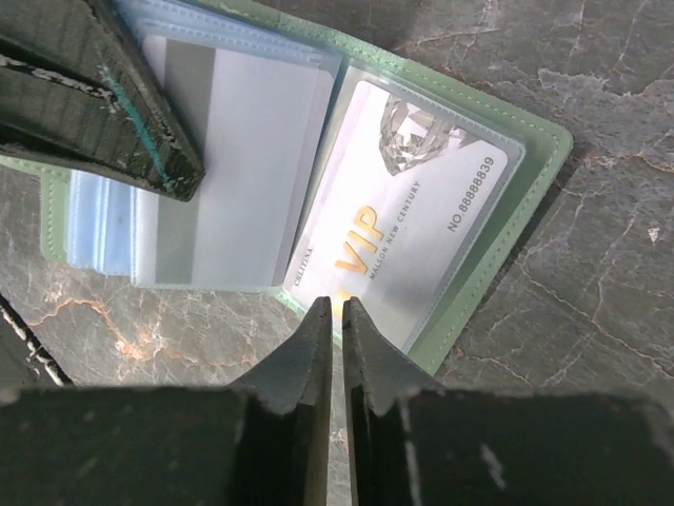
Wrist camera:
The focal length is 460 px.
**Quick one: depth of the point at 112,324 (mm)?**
Roughly 235 mm.

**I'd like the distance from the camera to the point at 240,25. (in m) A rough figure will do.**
Roughly 0.12 m.

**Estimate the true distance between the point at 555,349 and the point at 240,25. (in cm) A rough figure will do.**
14 cm or so.

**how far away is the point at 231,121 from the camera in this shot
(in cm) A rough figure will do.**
That's 14 cm.

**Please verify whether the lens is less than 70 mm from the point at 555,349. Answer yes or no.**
No.

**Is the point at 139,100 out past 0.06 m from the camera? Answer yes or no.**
Yes.

